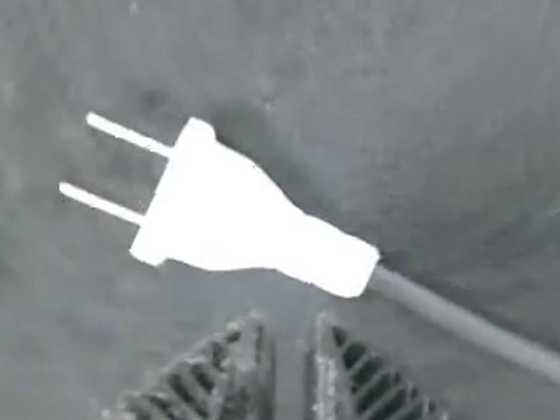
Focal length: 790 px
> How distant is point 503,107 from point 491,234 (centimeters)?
2.2 cm
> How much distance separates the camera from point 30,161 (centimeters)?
14.5 cm
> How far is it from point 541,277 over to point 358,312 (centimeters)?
3.3 cm
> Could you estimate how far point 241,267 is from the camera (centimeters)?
14.5 cm
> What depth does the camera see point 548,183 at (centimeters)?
13.5 cm
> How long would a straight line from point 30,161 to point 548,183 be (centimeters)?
9.2 cm
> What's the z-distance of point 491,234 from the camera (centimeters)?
13.8 cm
